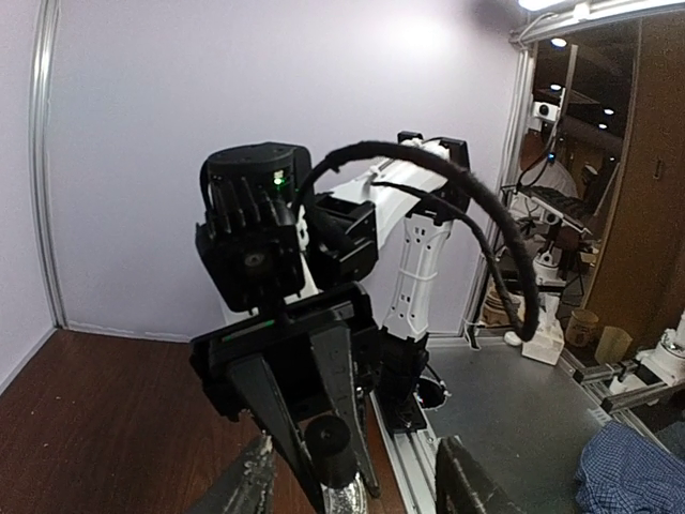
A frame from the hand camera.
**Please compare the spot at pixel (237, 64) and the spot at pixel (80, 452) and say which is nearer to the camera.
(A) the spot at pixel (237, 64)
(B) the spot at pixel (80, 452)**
(B) the spot at pixel (80, 452)

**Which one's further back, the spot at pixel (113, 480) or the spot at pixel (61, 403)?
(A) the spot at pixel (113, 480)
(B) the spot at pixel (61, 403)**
(B) the spot at pixel (61, 403)

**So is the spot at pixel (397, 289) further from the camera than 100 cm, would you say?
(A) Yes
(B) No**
(B) No

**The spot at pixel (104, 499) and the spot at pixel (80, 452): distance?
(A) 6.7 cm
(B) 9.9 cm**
(B) 9.9 cm

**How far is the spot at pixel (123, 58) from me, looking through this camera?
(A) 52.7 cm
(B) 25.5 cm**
(A) 52.7 cm

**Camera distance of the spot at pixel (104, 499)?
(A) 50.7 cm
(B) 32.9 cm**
(B) 32.9 cm

